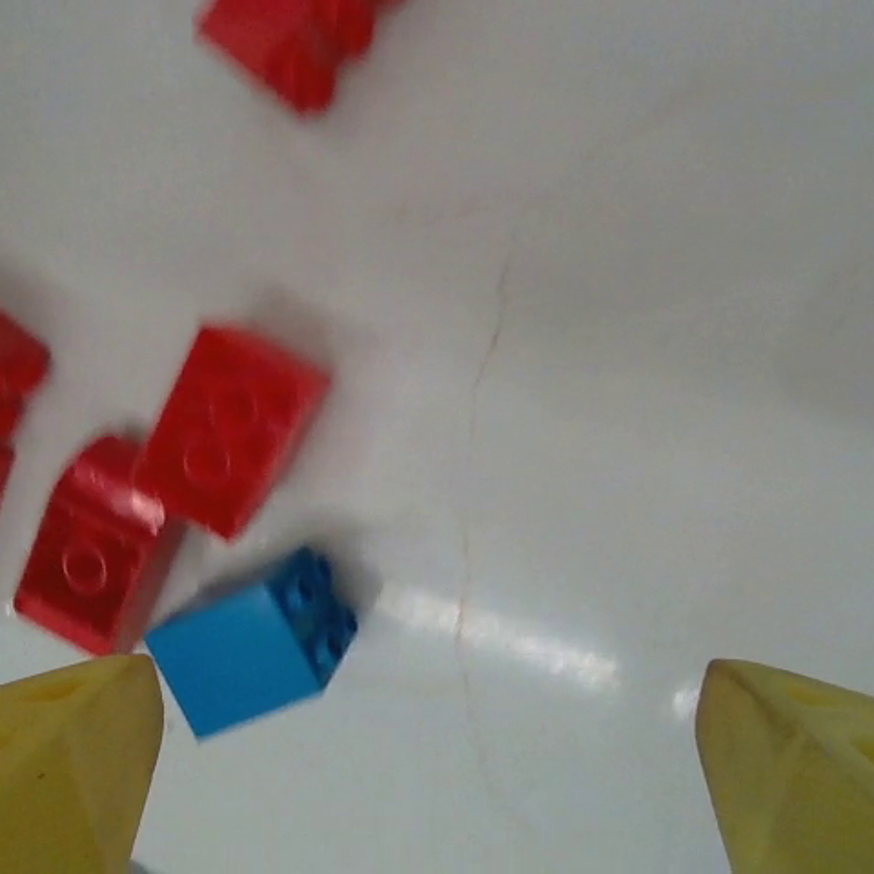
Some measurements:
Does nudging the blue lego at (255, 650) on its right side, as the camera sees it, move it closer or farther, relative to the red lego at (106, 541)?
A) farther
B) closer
B)
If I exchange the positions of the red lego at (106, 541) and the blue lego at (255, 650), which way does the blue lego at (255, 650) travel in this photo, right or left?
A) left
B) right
A)
